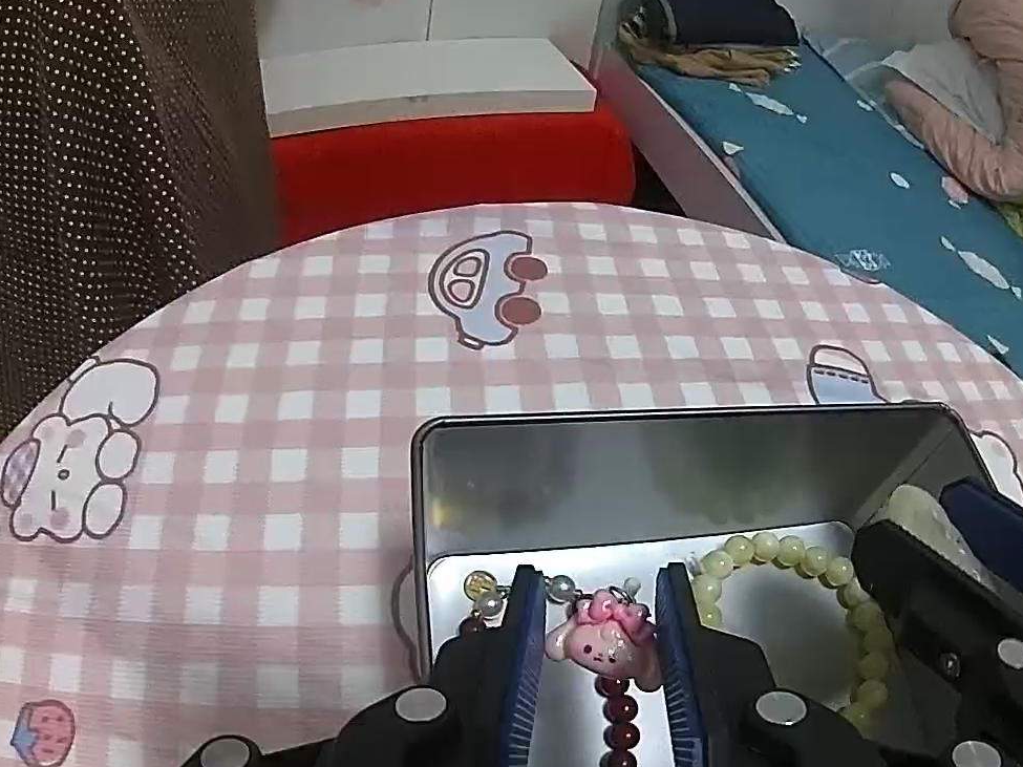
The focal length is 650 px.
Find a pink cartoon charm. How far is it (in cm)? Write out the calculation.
Position in the image: (610, 635)
Edges: (598, 675), (624, 599)
Apparent span = √((624 - 598)² + (675 - 599)²) = 80 px
Actual span ≈ 1.6 cm
Distance = focal length × actual span / apparent span = 650 × 1.6 / 80 = 13.0 cm
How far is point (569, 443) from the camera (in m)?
0.144
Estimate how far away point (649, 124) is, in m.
1.167
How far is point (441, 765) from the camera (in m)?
0.072
